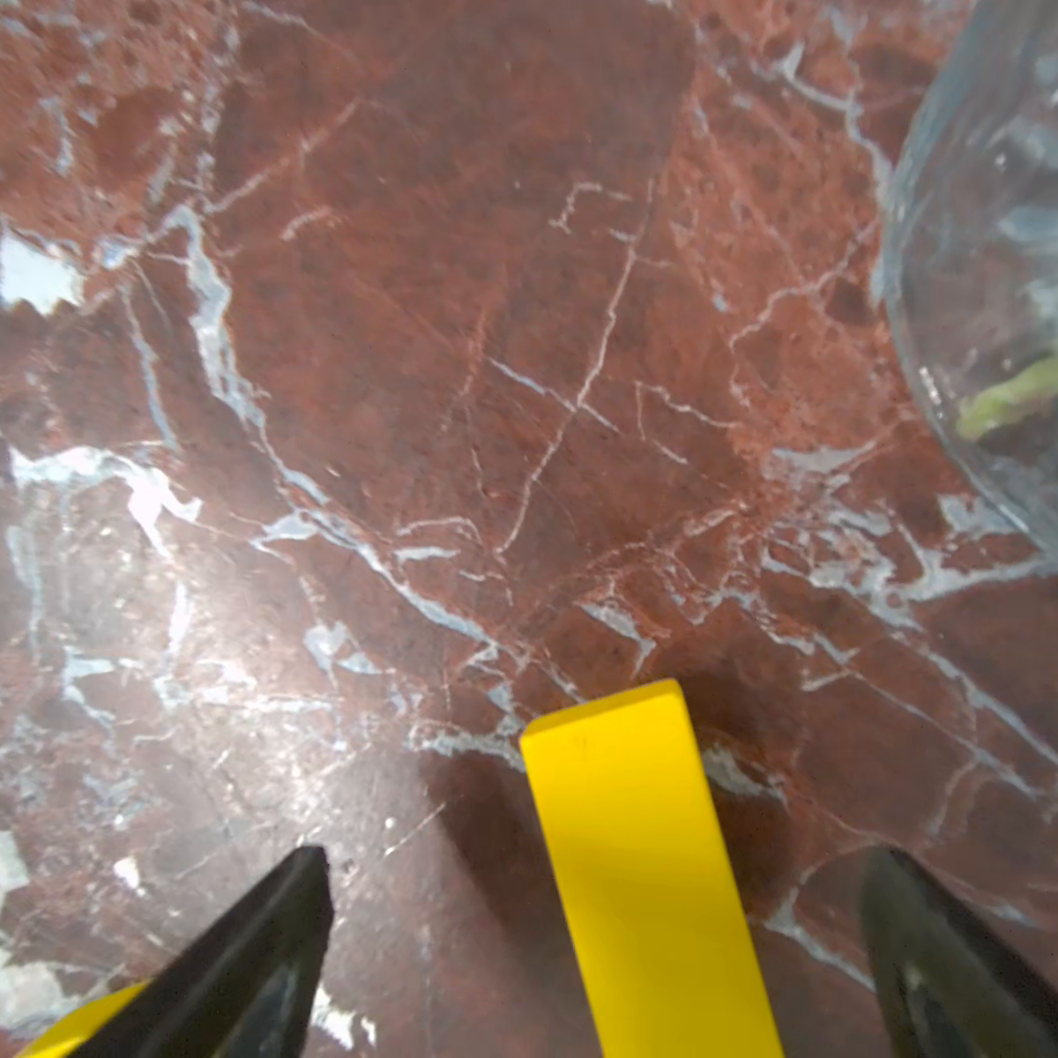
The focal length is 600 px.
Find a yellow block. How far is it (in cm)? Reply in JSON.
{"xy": [654, 916], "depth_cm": 10.4}
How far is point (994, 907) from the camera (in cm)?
11.5
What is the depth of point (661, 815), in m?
0.104
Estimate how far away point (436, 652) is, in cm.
12.1
